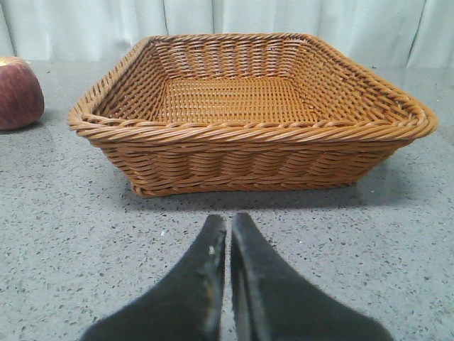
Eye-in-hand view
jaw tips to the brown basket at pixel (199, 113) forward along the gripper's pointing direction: 11 inches
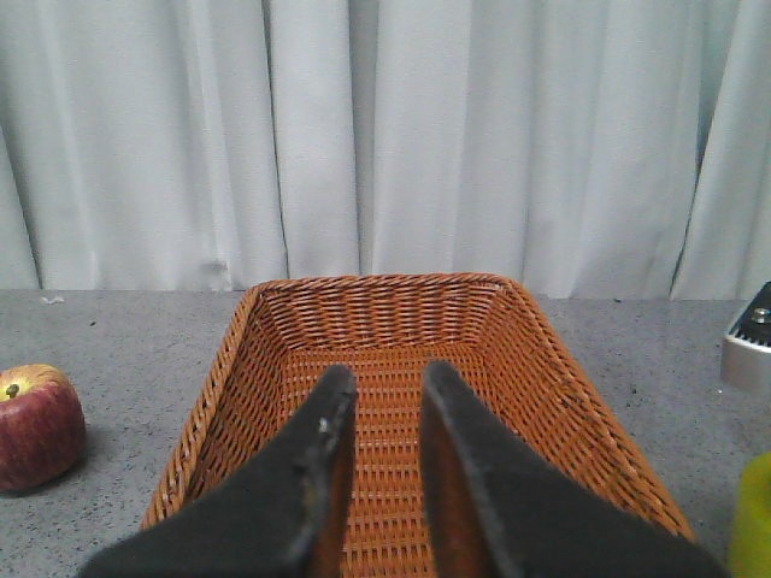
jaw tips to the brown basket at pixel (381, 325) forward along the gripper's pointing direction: 15 inches
